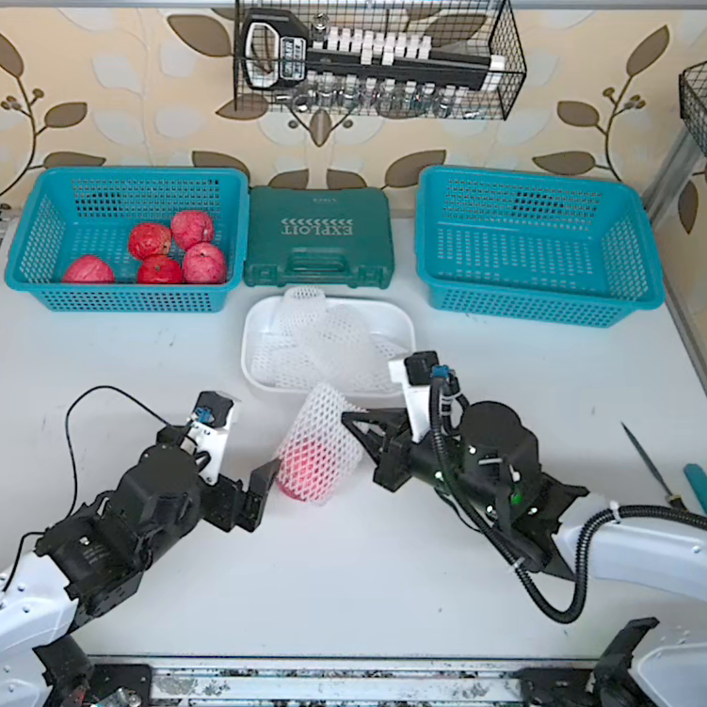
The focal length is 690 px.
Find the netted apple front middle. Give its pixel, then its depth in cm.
(150, 240), 112.0 cm
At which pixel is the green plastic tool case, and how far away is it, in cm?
(296, 236), 114.0 cm
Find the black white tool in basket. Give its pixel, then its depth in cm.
(326, 66), 87.1 cm
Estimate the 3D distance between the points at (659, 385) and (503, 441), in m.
0.489
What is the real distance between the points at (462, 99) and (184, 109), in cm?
44.1
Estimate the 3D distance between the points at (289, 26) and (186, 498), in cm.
54.3
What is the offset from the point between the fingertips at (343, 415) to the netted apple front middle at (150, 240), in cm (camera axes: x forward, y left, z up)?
29.9, 28.3, 22.6
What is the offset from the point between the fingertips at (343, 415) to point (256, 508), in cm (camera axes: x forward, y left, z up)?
-8.8, 10.0, -8.2
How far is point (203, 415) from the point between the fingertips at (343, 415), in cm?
19.7
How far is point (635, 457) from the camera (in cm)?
93.8
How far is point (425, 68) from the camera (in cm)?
83.5
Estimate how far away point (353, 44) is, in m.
0.835
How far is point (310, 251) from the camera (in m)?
1.119
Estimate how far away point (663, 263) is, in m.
1.217
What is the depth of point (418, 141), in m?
1.144
